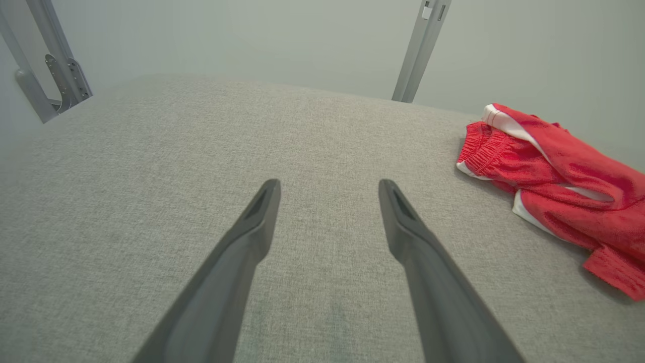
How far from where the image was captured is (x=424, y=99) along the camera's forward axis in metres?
0.695

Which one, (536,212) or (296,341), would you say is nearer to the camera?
(296,341)

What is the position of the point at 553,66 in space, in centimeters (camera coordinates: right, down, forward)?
(60.9, -28.9, 62.9)

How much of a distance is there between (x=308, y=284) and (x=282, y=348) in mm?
36

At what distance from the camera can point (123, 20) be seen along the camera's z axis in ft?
1.871

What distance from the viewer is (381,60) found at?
62.5 cm

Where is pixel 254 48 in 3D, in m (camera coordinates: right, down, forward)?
(-0.173, -0.315, 0.611)

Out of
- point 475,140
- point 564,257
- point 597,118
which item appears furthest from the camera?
point 597,118

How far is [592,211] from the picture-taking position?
18.2 centimetres

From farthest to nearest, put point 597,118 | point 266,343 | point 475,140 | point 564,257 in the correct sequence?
point 597,118 → point 475,140 → point 564,257 → point 266,343

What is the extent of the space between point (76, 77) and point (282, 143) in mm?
778

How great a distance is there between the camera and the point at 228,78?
0.363 metres

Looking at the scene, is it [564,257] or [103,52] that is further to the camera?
[103,52]

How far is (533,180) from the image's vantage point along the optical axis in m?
0.213

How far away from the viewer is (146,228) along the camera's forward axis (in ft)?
0.540

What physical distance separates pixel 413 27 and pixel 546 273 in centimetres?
58.5

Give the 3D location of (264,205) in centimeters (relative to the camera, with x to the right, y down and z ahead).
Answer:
(-2.2, 1.2, 9.1)

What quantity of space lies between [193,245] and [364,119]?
241 mm

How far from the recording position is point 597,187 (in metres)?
0.183

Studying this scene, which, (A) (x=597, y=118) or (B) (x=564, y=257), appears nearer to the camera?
(B) (x=564, y=257)

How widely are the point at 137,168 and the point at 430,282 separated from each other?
23.2 cm

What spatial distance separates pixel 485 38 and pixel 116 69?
963 mm

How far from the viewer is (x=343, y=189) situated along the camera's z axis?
21.5 cm
